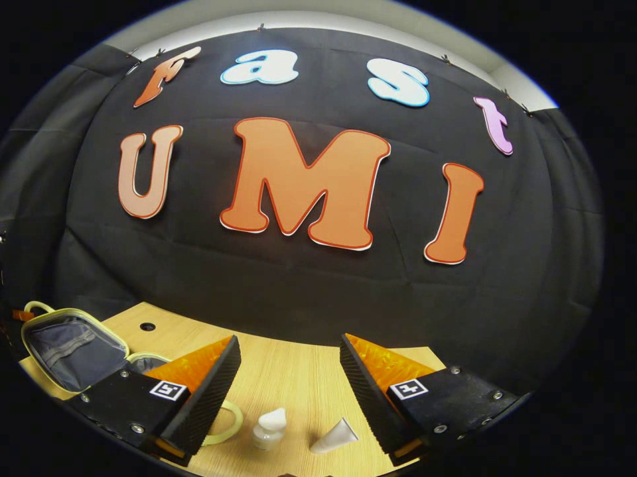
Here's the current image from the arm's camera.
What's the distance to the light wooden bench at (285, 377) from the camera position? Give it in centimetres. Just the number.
41.7
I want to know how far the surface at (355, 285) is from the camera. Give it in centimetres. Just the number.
50.2
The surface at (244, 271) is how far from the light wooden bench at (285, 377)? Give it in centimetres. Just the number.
31.8
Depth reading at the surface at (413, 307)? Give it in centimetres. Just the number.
52.1
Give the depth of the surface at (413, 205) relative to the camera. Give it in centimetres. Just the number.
46.3
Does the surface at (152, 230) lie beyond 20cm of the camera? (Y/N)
Y
